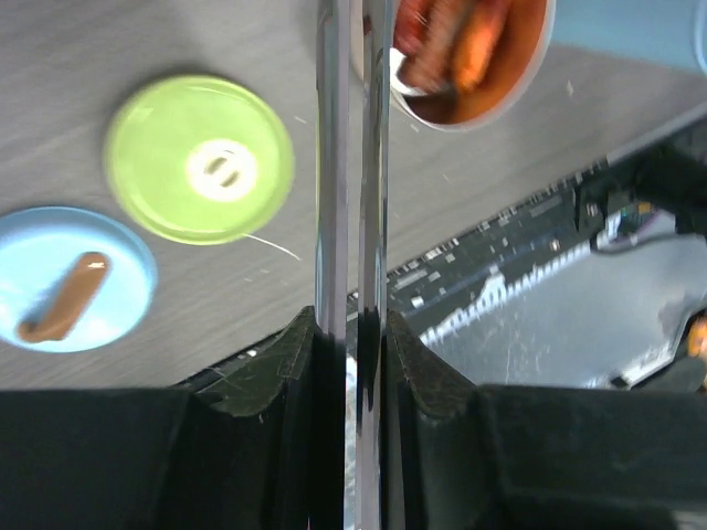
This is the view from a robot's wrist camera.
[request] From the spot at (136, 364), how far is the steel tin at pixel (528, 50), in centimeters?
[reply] 38.3 centimeters.
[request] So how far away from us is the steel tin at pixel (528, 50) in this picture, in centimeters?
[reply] 27.9 centimeters.
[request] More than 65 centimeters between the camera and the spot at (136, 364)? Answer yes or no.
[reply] No.
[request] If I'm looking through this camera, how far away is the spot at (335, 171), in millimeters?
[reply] 109 millimeters.
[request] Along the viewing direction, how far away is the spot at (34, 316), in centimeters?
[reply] 28.1 centimeters.
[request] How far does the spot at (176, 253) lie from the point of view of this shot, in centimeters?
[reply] 32.4 centimeters.
